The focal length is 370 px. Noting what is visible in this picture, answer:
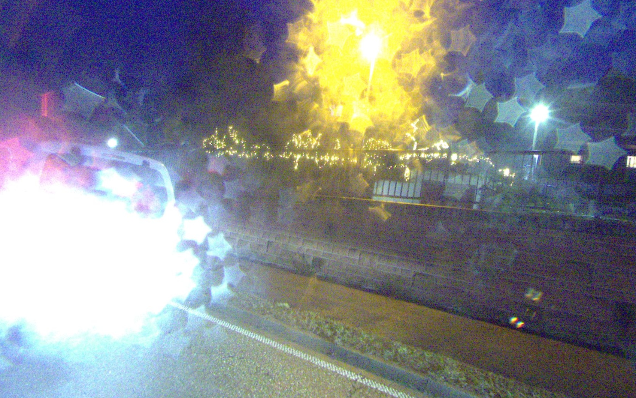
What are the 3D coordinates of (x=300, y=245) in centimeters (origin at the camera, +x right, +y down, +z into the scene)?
(-39, 99, 809)

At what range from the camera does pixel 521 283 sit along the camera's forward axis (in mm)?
5700

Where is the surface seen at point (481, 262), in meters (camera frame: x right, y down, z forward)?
(2.72, 1.01, 6.07)

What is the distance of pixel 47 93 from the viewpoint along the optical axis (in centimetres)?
333

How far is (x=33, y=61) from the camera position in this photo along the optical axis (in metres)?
3.31

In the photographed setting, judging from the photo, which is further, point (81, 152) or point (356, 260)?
point (356, 260)

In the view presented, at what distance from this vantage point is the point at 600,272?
205 inches

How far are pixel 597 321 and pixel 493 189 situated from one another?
1492 cm

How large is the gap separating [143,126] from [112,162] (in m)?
0.50

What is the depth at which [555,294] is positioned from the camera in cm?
545

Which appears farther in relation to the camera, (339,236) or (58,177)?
(339,236)

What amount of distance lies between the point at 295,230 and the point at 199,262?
299cm

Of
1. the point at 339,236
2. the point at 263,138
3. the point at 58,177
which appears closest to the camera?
the point at 58,177

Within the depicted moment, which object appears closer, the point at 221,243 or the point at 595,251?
the point at 595,251

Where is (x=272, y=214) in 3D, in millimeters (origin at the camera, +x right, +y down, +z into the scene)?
(-1052, 358, 8641)

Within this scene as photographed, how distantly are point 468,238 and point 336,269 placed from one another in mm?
2623

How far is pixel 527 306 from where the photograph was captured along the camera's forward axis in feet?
18.4

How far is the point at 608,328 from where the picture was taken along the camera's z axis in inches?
199

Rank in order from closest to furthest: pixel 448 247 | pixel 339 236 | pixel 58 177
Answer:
pixel 58 177
pixel 448 247
pixel 339 236

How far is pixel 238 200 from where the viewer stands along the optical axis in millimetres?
9307

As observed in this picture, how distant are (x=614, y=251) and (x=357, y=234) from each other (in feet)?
13.4

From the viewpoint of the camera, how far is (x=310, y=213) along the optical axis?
8.07 m

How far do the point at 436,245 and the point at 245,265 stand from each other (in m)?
4.40
